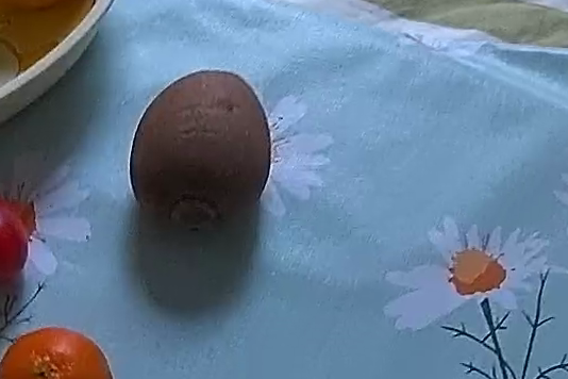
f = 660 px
1. To put the bowl at (x=45, y=73) where the kiwi is, should it go right or left in the photo?
right
2. Is the width of the kiwi under 10 cm? Answer yes or no.
yes
3. To get the bowl at (x=45, y=73) onto the kiwi, is the required image direction down or up?
down
